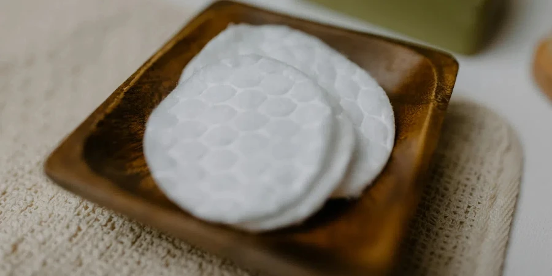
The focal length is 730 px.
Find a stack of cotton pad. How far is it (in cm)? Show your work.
Position in the image: (267, 129)
Opposite edges: (144, 151), (391, 107)
Apparent span = sqrt((391 - 144)^2 + (151 - 107)^2) = 251 px
Actual span ≈ 6.7 cm
Distance from the camera = focal length * actual span / apparent span = 730 * 6.7 / 251 = 19.5 cm
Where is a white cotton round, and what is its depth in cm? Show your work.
Position in the image: (331, 79)
Opposite edges: (230, 26), (392, 145)
Apparent span = sqrt((392 - 230)^2 + (145 - 26)^2) = 201 px
Actual span ≈ 5.9 cm
Distance from the camera = focal length * actual span / apparent span = 730 * 5.9 / 201 = 21.4 cm
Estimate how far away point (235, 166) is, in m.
0.186
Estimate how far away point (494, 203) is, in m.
0.214
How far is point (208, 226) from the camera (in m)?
0.179
